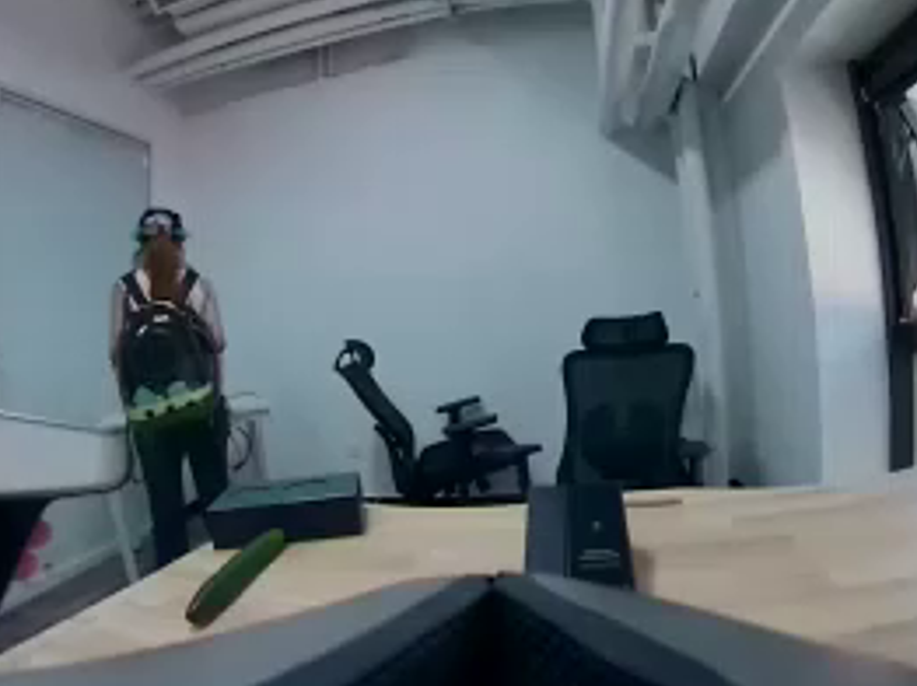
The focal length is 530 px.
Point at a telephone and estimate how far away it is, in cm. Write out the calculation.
Position in the image: (579, 537)
Edges: (526, 535), (628, 535)
Apparent size = 628 - 526 = 102 px
Physical size ≈ 11.3 cm
Distance from the camera = focal length × physical size / apparent size = 530 × 11.3 / 102 = 58.7 cm
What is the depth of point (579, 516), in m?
0.587
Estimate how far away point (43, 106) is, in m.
2.114
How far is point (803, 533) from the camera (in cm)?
59.7
